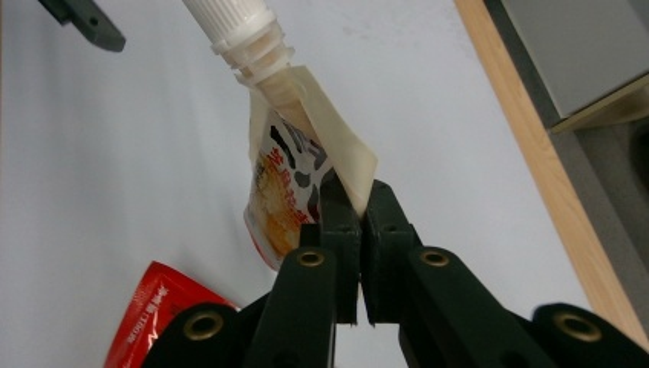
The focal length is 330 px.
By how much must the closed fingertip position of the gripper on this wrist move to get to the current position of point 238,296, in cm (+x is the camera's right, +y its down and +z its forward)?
(-7.4, 8.0, 14.1)

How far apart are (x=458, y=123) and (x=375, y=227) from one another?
0.35 m

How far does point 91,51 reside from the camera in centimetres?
28.9

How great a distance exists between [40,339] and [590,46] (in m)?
1.60

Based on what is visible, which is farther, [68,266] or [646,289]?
[646,289]

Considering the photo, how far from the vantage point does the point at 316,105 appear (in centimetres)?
9.5

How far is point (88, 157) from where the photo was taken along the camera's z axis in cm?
25.7

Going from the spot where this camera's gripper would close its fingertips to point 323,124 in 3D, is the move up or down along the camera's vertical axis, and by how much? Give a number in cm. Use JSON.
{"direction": "up", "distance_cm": 2.3}

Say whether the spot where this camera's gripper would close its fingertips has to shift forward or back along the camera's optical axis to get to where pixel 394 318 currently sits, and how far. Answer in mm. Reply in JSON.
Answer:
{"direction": "back", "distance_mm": 33}

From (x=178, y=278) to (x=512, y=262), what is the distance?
313 millimetres

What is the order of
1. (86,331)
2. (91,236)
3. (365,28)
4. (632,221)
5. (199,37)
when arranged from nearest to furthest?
(86,331) → (91,236) → (199,37) → (365,28) → (632,221)

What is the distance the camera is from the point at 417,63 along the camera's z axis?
0.40 metres

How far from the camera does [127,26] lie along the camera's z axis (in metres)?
0.31

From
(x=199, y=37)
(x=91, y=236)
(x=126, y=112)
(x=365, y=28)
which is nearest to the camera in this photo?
(x=91, y=236)

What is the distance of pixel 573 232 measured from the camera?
0.40 metres

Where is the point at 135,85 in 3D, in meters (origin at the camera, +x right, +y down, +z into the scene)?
(-0.165, -0.086, 0.290)

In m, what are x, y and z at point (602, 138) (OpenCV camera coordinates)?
(1.220, -0.196, 1.445)

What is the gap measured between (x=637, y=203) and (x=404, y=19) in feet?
5.05

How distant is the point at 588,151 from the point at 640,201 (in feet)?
0.94

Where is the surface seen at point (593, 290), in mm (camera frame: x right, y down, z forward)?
(310, 123, 380)

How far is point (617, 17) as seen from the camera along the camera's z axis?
1095 mm

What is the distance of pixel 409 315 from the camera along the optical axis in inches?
2.81

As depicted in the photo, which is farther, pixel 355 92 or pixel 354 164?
pixel 355 92

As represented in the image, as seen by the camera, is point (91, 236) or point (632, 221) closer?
point (91, 236)

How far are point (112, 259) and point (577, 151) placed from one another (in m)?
1.67

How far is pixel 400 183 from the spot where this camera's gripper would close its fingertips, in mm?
231

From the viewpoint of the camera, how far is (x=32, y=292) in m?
0.22
